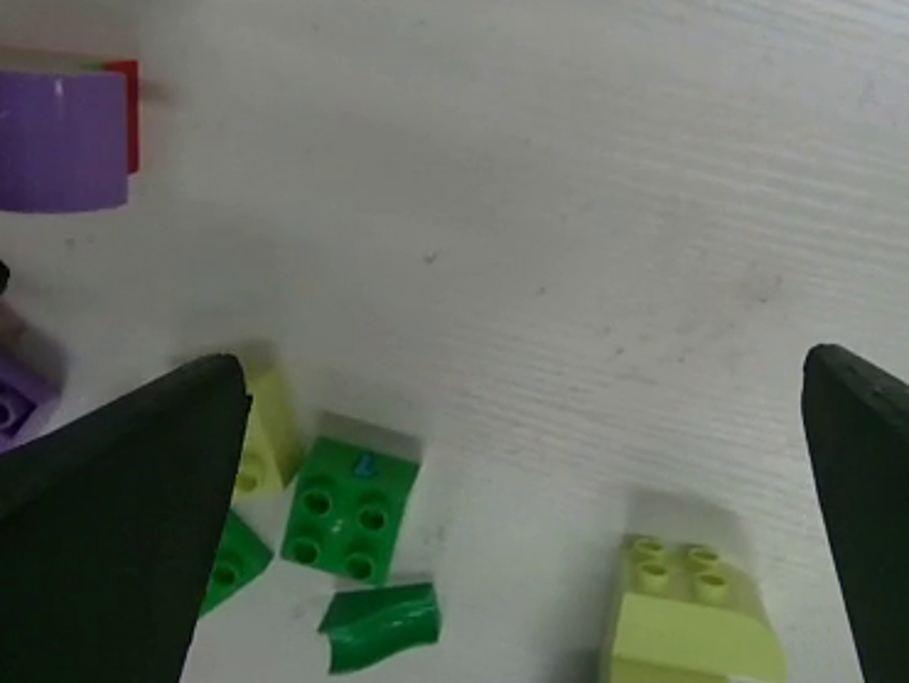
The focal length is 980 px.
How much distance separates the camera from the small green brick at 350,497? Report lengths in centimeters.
It's about 26.9 centimeters away.
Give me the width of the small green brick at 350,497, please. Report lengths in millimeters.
The small green brick at 350,497: about 30 millimeters.
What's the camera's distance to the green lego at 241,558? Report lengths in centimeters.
About 28.7 centimeters from the camera.
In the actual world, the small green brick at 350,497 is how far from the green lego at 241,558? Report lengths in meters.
0.047 meters or so.
